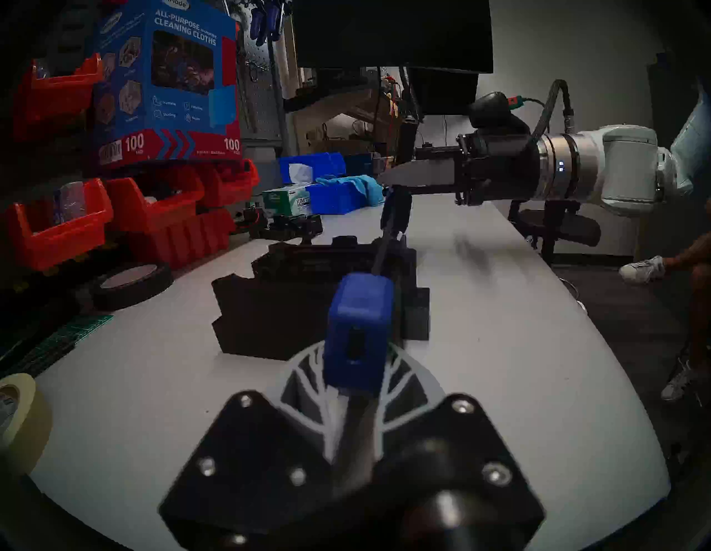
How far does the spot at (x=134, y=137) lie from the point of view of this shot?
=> Approx. 26.8 cm
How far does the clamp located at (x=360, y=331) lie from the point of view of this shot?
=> Approx. 10.0 cm
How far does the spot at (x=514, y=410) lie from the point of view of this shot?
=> Approx. 12.7 cm
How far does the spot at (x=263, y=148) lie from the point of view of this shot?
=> Approx. 84.1 cm
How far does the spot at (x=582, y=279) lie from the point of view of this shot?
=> Approx. 199.9 cm
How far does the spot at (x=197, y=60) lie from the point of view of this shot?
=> Approx. 30.2 cm
